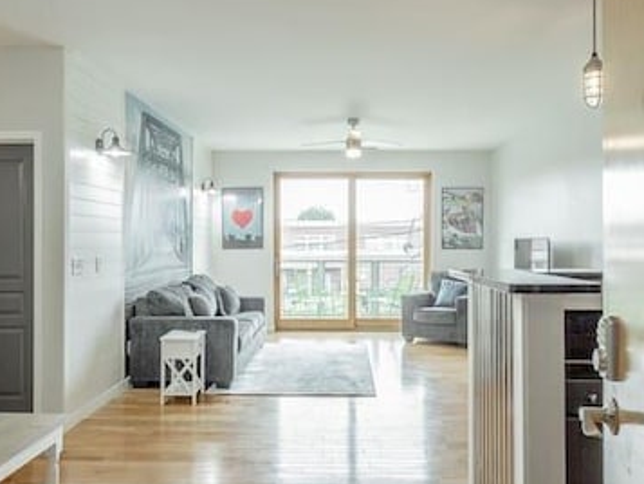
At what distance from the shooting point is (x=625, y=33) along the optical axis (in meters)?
1.12

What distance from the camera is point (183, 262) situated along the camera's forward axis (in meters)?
7.37

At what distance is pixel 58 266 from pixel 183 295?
1738 millimetres

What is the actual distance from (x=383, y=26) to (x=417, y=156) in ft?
17.7

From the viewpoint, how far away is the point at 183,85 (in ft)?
17.7

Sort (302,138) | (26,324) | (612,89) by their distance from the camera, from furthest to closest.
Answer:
(302,138) > (26,324) > (612,89)

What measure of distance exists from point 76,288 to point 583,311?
11.8 feet

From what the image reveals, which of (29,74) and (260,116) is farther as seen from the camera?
(260,116)

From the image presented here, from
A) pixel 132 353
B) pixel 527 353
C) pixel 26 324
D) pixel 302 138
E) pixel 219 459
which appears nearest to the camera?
pixel 527 353

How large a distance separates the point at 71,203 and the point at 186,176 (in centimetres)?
325

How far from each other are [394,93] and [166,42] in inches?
87.8

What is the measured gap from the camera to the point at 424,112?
6.46 meters

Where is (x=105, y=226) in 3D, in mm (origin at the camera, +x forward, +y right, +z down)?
(5025, -1774, -125)

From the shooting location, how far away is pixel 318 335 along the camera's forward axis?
8795mm

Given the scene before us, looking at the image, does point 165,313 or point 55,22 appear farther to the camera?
point 165,313

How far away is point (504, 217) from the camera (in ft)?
27.7

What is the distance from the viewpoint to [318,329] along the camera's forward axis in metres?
9.20

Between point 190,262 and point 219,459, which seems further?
point 190,262

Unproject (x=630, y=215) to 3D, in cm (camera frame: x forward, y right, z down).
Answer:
(110, 56, -5)

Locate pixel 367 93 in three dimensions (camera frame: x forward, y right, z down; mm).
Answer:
(5613, 414, -1365)

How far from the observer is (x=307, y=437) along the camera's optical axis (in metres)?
4.08

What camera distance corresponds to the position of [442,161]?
30.1ft

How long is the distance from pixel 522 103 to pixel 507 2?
2.71 metres
